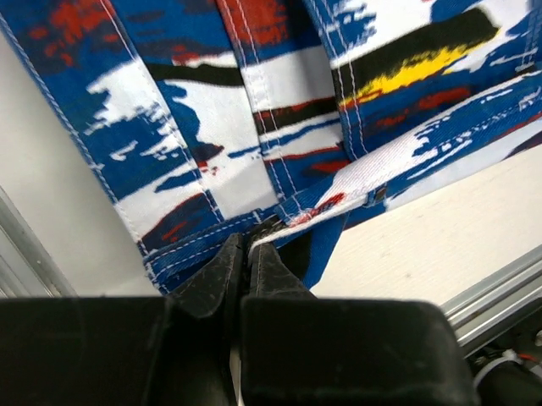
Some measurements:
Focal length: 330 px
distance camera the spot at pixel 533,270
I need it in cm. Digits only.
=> 31.3
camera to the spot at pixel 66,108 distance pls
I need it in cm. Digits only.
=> 13.9
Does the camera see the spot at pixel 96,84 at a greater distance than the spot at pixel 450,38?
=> No
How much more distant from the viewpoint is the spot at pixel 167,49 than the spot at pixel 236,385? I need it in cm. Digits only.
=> 6.6
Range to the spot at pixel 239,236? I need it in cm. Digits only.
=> 14.1
